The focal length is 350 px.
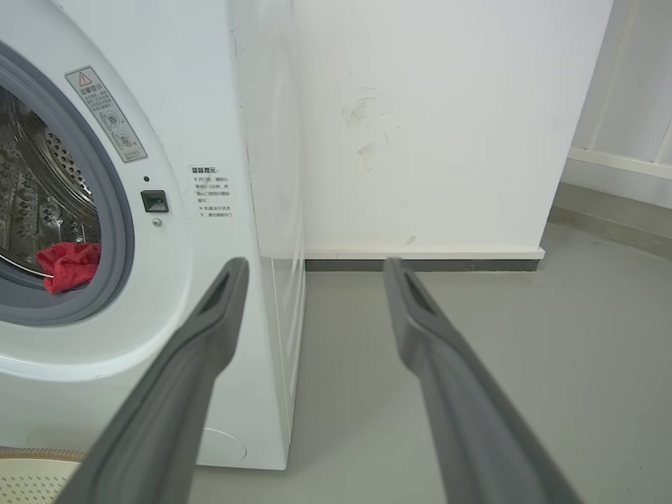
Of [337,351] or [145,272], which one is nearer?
[145,272]

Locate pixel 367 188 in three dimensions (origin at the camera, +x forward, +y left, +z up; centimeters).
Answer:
(93.9, -8.1, 17.2)

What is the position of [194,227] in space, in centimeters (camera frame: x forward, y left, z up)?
(31.5, 13.3, 2.3)

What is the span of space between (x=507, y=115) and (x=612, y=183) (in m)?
0.88

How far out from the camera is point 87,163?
300 millimetres

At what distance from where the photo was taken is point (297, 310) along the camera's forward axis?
0.72m

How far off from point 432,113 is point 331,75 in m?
0.26

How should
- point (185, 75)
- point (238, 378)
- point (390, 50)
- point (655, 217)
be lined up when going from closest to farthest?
point (185, 75), point (238, 378), point (390, 50), point (655, 217)

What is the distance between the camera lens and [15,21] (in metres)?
0.24

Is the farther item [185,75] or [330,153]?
[330,153]

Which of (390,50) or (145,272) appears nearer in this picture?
(145,272)

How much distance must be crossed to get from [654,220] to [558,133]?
699mm

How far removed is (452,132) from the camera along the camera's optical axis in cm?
86.0

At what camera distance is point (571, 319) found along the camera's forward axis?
0.90m

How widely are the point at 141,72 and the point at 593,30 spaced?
91.4cm

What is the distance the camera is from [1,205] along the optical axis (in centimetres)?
58.3

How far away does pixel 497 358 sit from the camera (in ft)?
2.59

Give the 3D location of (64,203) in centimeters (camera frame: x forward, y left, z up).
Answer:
(70.8, 59.9, 10.7)

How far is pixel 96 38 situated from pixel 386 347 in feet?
2.47

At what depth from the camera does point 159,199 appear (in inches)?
12.61

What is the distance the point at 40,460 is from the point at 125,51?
53.0cm

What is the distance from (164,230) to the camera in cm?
33.8

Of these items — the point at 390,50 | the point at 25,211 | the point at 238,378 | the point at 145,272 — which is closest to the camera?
the point at 145,272
